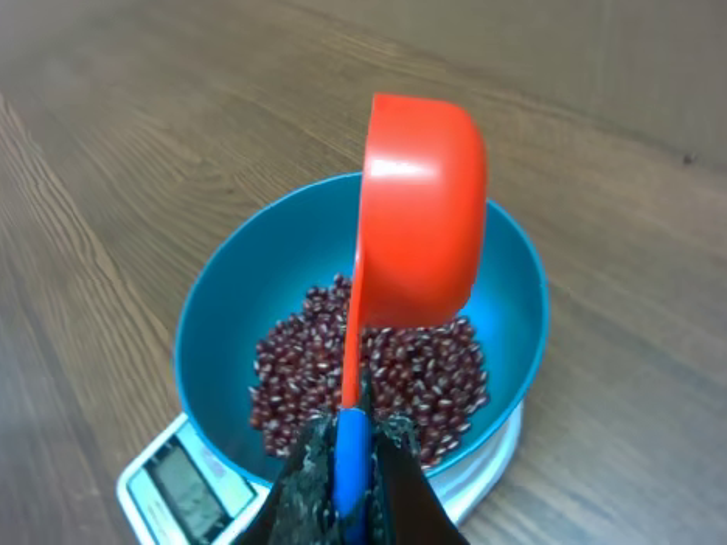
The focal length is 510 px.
Moving straight along its axis, the tool tip reaches the level of the scoop located at (421, 216) after 3.0 centimetres.
Moving straight along its axis, the tool tip reaches the level of the blue bowl located at (286, 250) after 19.7 centimetres.
Moving straight along its axis, the tool tip reaches the level of the scale located at (190, 503) after 12.0 centimetres.
